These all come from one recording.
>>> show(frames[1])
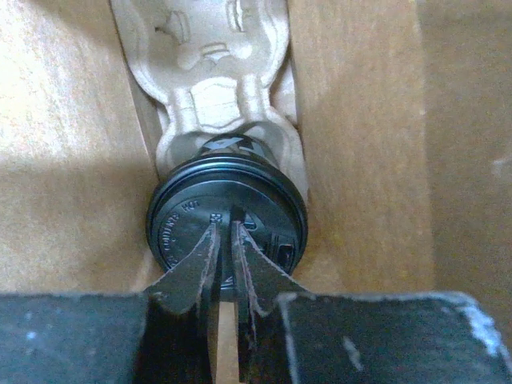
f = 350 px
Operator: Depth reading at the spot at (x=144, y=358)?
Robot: 3.0 centimeters
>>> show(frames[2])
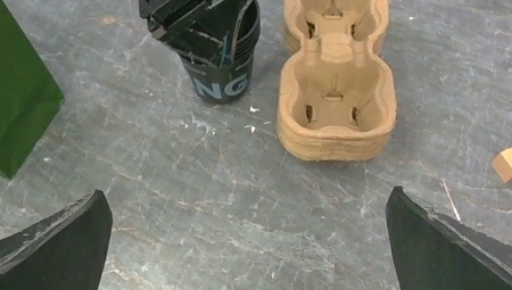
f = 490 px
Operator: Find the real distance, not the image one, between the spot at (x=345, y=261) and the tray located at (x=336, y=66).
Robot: 18.5 centimeters
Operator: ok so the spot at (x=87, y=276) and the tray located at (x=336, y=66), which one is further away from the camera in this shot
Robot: the tray located at (x=336, y=66)
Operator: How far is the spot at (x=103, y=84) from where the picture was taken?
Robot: 56.6 centimeters
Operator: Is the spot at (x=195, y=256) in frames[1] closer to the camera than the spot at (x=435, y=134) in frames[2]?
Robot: yes
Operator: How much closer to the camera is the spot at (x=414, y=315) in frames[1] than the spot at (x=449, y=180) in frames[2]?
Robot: 46.0 centimeters
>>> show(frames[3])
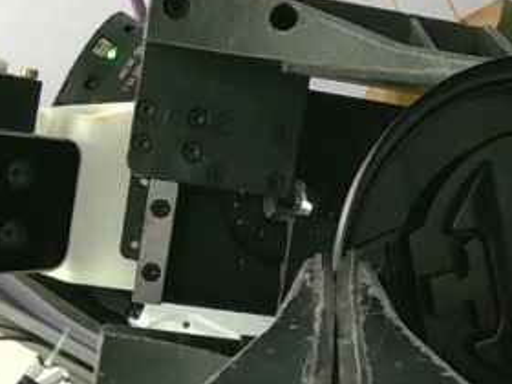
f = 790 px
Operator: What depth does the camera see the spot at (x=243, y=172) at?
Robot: 24.0 centimeters
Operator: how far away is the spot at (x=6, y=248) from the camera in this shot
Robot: 24.5 centimeters
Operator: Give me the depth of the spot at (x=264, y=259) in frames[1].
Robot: 10.2 centimeters
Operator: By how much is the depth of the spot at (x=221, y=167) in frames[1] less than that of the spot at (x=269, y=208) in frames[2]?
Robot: 30.5 centimeters
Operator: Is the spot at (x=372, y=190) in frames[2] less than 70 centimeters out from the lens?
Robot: yes
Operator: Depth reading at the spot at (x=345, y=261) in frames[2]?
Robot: 45.6 centimeters
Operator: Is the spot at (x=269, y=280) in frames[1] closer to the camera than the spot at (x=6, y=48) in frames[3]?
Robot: yes
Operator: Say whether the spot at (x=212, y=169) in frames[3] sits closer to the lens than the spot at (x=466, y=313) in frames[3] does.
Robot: no
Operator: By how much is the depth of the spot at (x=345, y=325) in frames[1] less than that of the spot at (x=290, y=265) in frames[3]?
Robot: 21.2 centimeters
